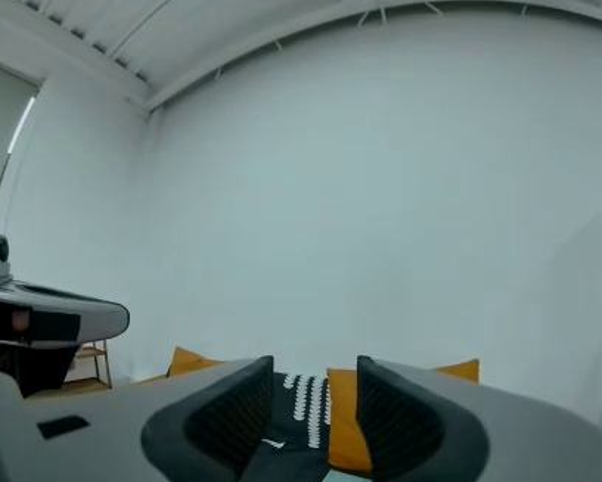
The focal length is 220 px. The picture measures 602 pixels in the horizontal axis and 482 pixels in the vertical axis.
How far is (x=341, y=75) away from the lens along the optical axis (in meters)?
1.04

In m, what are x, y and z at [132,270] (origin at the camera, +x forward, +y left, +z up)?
(1.429, 1.237, -0.208)

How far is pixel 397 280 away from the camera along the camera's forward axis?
2.537ft

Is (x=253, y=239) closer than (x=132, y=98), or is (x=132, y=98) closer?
(x=253, y=239)

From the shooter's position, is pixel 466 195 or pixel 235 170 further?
pixel 235 170

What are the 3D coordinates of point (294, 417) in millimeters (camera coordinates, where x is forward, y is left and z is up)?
(726, 37, -683)

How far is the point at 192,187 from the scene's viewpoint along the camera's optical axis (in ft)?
4.25

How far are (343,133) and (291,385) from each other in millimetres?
1125

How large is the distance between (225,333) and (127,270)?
3.417ft

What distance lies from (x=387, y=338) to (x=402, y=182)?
0.61 meters

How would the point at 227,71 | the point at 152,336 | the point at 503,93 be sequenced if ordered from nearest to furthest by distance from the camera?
the point at 503,93 < the point at 152,336 < the point at 227,71

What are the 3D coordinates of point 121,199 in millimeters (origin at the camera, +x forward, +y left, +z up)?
(1463, 1373, 317)

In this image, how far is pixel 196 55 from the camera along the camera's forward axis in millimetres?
1366

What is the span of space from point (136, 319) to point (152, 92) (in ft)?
6.10

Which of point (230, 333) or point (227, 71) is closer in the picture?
point (230, 333)

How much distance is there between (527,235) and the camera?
599 mm

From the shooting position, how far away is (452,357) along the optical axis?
643 mm

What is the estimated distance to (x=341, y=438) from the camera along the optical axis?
1.857 ft

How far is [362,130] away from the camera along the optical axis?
36.86 inches

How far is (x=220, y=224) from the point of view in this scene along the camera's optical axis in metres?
1.15

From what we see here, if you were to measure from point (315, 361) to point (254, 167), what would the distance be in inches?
38.28

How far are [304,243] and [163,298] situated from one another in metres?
0.98

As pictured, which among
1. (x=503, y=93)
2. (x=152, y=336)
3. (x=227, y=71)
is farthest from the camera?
(x=227, y=71)
